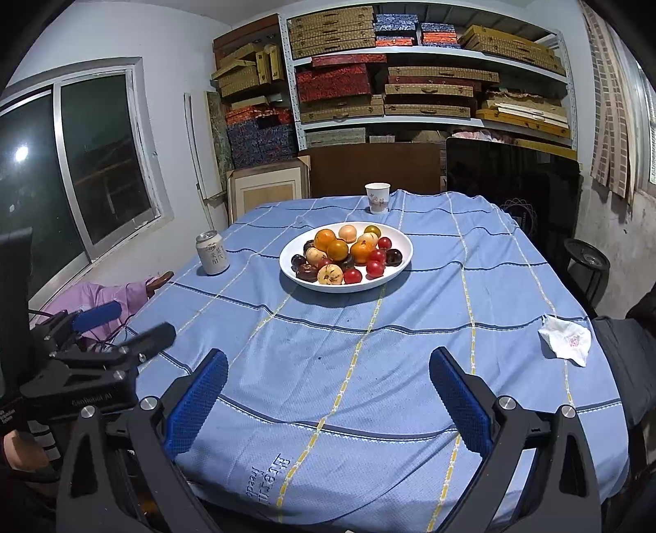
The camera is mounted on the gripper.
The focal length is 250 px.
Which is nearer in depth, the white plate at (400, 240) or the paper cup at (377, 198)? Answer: the white plate
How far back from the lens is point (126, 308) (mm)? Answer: ~706 mm
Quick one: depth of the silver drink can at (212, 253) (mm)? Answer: ~512 mm
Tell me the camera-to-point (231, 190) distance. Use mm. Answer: ~1684 mm
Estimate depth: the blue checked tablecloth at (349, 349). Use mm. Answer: ~323 mm
